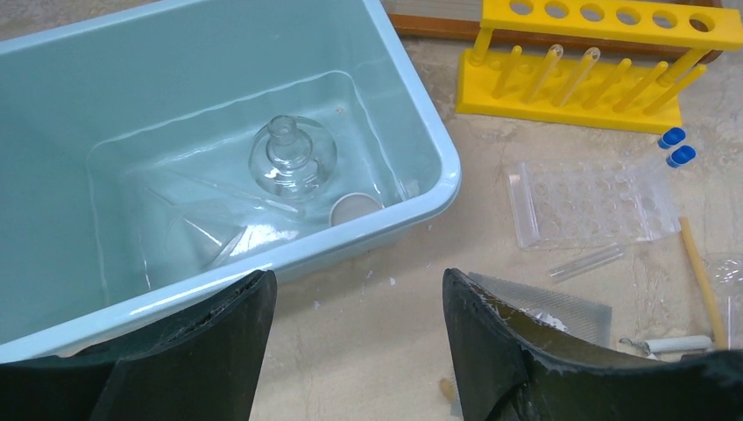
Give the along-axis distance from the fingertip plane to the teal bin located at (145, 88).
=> About 20.2 centimeters
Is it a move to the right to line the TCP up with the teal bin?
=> No
